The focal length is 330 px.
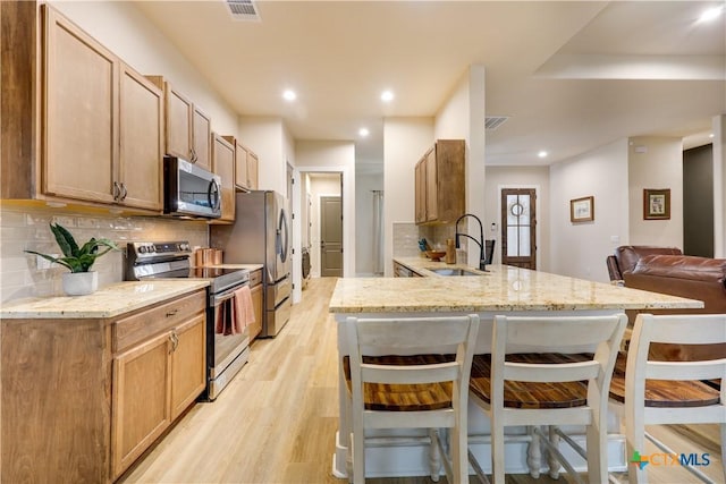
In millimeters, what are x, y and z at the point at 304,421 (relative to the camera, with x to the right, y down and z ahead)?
(-374, 1147, 2111)

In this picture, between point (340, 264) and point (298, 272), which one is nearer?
point (298, 272)

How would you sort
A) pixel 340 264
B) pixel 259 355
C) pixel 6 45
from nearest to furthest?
pixel 6 45
pixel 259 355
pixel 340 264

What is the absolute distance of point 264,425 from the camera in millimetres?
2059

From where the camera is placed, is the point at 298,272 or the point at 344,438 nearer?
the point at 344,438

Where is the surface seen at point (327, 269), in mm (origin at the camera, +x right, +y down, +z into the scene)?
(-932, 710, 8602)

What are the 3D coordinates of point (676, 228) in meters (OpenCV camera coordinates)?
(5.37, -0.23, 5.65)

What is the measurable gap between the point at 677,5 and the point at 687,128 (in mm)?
3822

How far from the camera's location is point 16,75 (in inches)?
55.3

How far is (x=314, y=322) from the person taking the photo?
438 cm

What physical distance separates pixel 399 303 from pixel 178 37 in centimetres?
307

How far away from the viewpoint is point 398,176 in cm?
478

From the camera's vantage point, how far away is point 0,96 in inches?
55.2

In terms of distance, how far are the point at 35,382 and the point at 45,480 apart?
0.42 meters

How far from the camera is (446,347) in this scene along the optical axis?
4.95ft

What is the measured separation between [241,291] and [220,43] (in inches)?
87.0

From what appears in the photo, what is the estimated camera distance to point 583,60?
3498 millimetres

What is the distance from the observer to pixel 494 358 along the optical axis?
114 centimetres

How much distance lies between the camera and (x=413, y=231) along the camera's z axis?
15.8 ft

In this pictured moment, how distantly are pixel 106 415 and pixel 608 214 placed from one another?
740 centimetres

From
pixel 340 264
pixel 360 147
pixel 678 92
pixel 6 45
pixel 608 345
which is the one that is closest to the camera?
pixel 608 345

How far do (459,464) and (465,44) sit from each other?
123 inches

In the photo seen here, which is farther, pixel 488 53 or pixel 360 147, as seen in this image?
pixel 360 147
